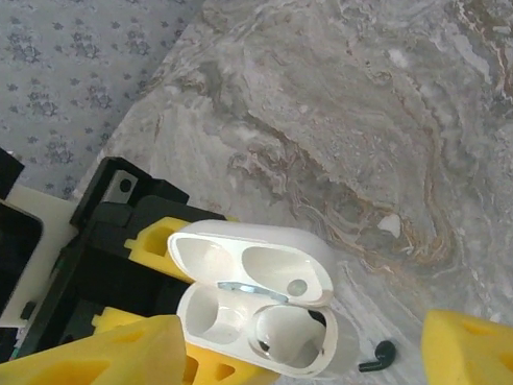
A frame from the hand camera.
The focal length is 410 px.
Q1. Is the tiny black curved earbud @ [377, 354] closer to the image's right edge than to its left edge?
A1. Yes.

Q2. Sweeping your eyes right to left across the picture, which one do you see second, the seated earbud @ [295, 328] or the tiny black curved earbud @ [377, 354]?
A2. The seated earbud.

